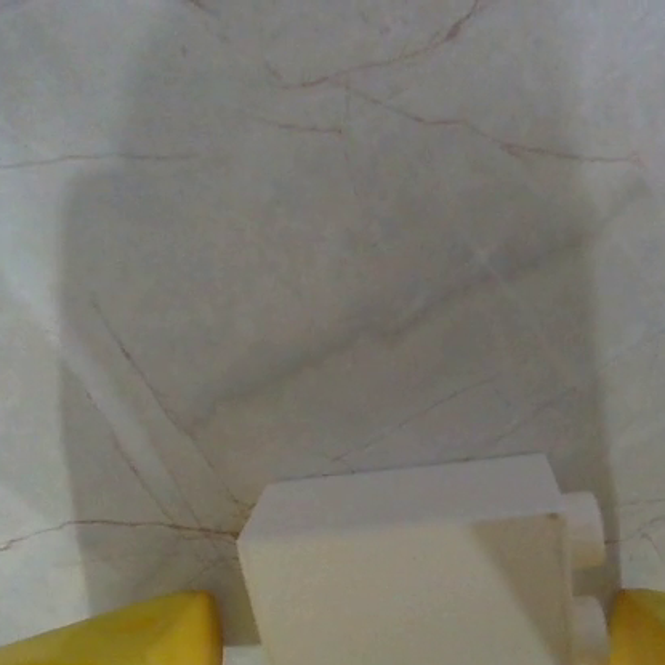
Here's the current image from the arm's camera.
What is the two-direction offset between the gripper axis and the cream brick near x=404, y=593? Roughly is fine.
Left by 1 millimetre, up by 18 millimetres.
